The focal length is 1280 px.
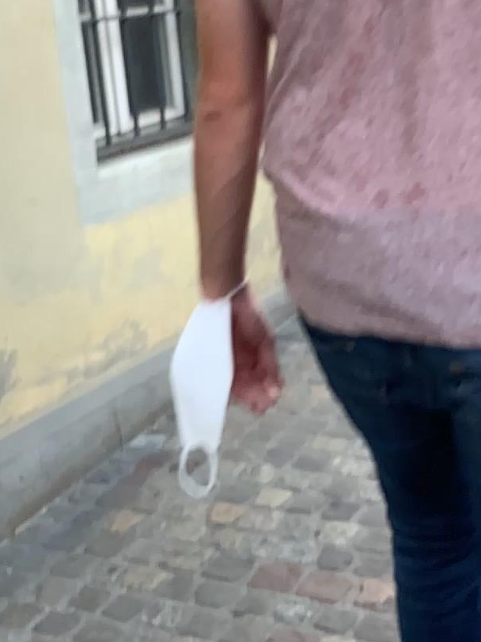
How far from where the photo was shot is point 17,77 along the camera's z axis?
121 inches

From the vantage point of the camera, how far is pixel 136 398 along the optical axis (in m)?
3.51

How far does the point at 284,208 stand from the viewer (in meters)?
1.45

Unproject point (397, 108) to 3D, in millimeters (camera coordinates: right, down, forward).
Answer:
(166, -226, 1341)

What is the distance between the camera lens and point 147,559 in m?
2.90

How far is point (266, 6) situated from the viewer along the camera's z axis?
140 cm

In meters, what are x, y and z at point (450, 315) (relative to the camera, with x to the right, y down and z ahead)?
(0.23, -0.01, 1.37)

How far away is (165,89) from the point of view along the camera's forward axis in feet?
12.9

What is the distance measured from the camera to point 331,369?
1.53 meters

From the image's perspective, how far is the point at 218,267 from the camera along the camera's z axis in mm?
1642

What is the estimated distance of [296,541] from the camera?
9.46 ft
